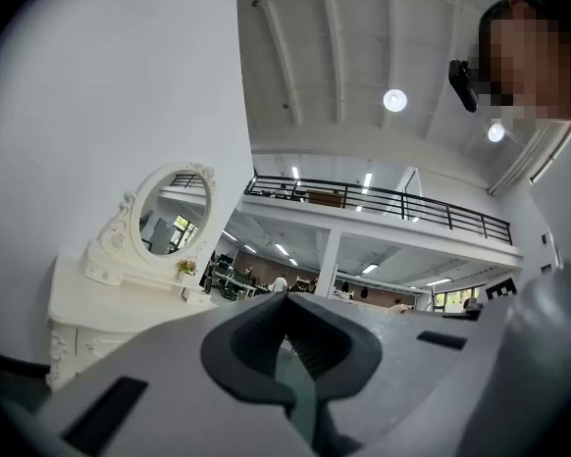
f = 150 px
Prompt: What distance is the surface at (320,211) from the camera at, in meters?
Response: 2.970

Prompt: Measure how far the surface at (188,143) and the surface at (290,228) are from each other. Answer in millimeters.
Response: 3458

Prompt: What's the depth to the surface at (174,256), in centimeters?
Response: 79.0

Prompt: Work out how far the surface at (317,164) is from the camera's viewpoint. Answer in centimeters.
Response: 507.7

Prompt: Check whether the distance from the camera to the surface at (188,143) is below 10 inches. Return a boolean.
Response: False

